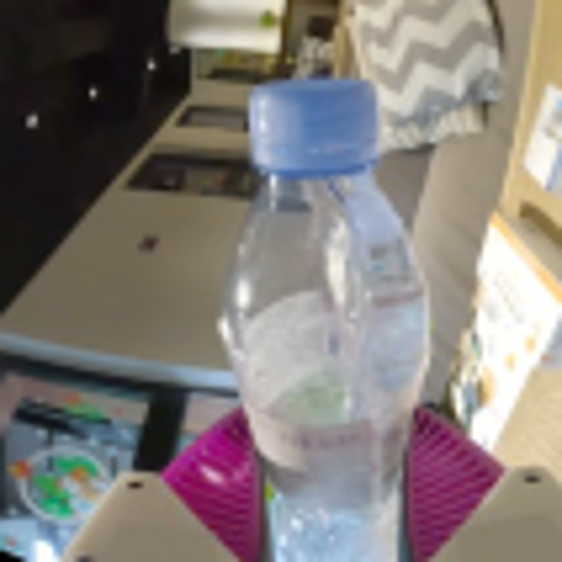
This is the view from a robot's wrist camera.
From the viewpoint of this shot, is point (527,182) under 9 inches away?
nope
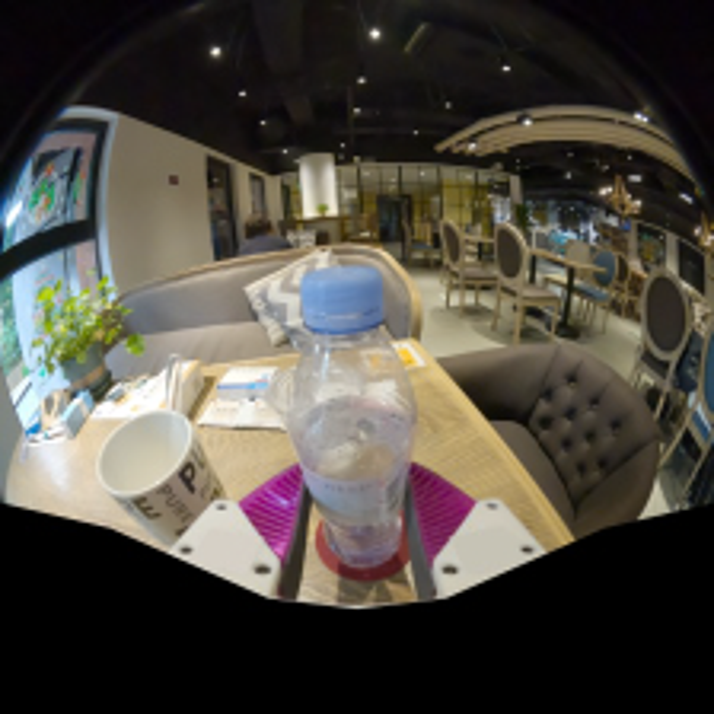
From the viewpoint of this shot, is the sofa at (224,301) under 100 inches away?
yep
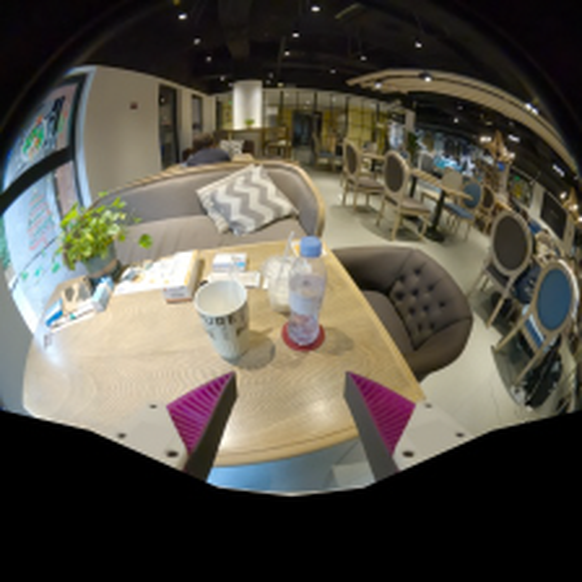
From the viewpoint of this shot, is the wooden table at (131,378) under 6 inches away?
nope
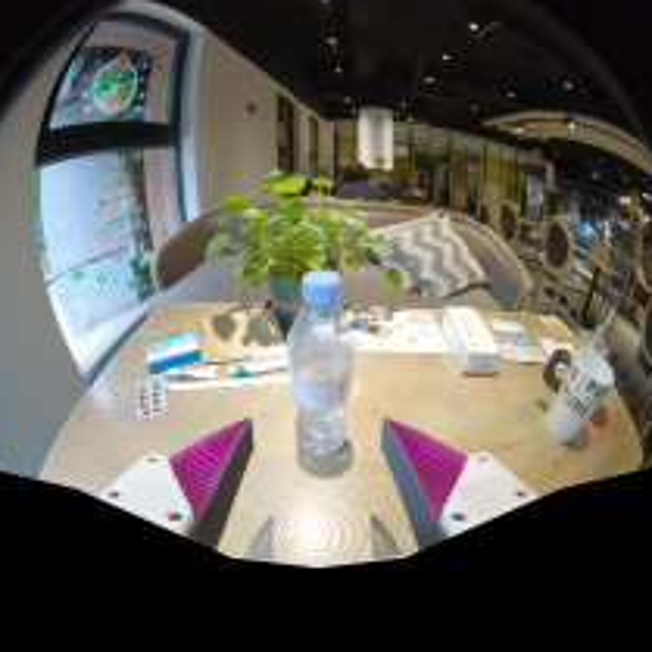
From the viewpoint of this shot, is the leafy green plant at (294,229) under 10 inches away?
nope
